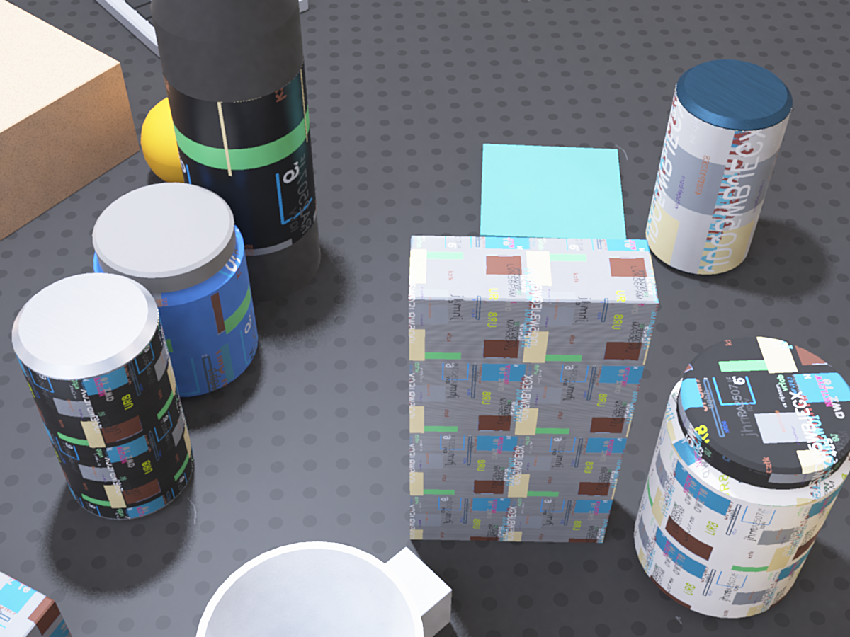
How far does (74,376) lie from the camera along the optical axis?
48.9 cm

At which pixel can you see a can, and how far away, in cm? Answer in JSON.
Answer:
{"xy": [716, 165], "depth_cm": 63.4}

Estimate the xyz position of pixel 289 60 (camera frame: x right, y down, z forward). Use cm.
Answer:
(-7.1, -13.5, 57.8)

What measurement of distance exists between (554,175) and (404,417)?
0.753 ft

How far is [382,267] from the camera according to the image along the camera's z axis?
70.6cm

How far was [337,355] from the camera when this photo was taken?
25.79 inches

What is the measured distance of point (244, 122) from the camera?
0.585m

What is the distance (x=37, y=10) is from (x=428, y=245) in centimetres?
59.3

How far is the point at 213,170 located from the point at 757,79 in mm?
315

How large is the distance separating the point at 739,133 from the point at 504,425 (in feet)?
0.776

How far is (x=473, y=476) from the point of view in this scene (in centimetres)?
52.8

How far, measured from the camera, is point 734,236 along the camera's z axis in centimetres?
67.6

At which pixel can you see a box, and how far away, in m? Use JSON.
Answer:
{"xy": [523, 383], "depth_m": 0.476}

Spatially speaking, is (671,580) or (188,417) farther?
(188,417)

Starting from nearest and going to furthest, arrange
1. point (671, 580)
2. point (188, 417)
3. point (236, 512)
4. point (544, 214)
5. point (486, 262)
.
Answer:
1. point (486, 262)
2. point (671, 580)
3. point (236, 512)
4. point (188, 417)
5. point (544, 214)

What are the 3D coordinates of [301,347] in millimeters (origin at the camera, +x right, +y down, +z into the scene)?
(-73, 17, 659)

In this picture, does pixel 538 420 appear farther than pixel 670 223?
No

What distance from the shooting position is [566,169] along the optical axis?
0.765 metres

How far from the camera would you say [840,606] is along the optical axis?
0.546 m
